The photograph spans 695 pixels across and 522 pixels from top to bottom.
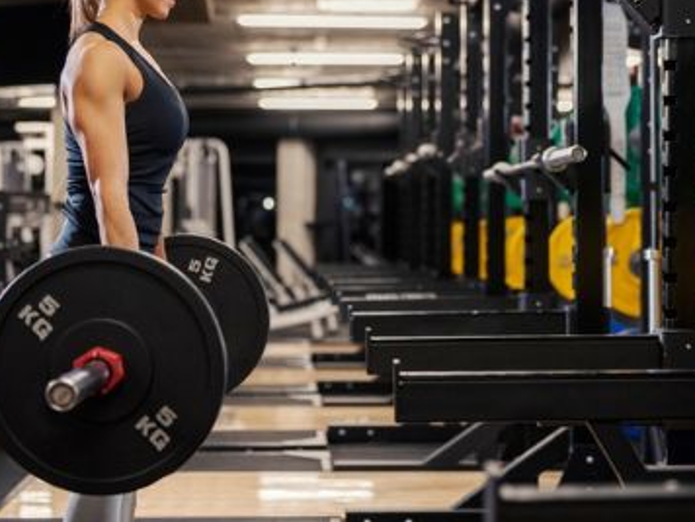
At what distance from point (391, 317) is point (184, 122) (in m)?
1.79

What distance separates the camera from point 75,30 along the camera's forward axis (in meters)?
2.22

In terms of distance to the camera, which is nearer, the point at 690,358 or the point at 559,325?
the point at 690,358

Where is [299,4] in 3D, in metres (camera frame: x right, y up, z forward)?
(-0.34, 1.81, 9.30)

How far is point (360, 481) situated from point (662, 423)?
1.98 m

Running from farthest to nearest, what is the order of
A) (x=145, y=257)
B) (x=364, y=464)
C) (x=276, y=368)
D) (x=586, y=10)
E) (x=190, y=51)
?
(x=190, y=51), (x=276, y=368), (x=364, y=464), (x=586, y=10), (x=145, y=257)

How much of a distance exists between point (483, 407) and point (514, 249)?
4.07 meters

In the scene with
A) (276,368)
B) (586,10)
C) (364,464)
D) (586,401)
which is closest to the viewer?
(586,401)

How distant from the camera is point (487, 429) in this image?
4.16m

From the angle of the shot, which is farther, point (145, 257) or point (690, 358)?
point (690, 358)

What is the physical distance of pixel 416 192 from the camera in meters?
8.53

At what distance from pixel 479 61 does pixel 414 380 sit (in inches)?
163

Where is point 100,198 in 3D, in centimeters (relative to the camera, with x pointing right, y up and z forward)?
(-39, 10, 206)

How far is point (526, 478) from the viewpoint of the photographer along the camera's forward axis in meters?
3.18

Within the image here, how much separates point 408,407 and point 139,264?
66 centimetres

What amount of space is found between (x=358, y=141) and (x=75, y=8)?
1271cm

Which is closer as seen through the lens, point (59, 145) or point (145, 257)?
point (145, 257)

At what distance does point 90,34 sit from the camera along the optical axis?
2.13 metres

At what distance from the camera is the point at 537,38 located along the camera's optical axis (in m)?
4.38

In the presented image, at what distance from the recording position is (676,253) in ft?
8.94

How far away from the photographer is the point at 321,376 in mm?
7310

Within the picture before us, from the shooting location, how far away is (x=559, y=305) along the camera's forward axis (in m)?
4.94

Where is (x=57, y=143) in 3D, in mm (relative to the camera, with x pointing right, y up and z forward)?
(-2020, 816, 9190)
